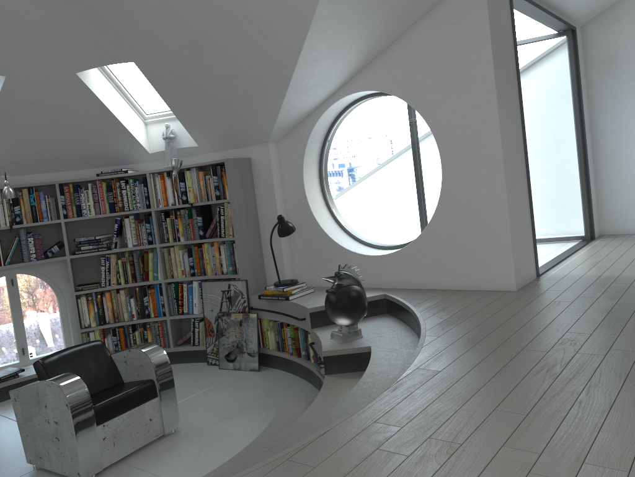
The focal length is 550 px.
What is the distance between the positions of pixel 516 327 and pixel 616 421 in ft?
4.25

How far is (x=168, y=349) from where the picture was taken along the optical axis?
19.1 ft

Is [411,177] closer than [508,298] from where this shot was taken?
No

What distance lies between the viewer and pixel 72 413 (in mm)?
3399

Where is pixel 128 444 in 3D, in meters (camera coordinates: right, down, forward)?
(-1.28, 1.50, 3.72)

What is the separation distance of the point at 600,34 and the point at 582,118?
102cm

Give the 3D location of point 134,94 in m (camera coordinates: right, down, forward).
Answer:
(-6.22, -4.35, 18.71)

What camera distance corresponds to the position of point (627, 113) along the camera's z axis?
6.25 metres

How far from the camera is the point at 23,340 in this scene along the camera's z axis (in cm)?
581

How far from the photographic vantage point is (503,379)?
2.52 m

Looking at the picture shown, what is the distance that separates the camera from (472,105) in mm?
4258

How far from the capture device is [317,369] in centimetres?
450

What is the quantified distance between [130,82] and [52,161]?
14018mm

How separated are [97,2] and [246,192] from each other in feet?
7.12

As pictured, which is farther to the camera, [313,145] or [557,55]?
[557,55]

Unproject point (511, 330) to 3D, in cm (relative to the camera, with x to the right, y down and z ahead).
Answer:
(115, 64, 324)

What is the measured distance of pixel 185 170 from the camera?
5.65m

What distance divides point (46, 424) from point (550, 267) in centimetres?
418

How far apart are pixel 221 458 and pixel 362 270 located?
2140 millimetres

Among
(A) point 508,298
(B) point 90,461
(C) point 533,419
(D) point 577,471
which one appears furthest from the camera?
(A) point 508,298

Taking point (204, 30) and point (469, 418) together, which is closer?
point (469, 418)

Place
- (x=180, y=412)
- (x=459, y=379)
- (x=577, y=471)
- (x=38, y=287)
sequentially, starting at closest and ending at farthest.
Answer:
1. (x=577, y=471)
2. (x=459, y=379)
3. (x=180, y=412)
4. (x=38, y=287)

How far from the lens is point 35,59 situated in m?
4.62
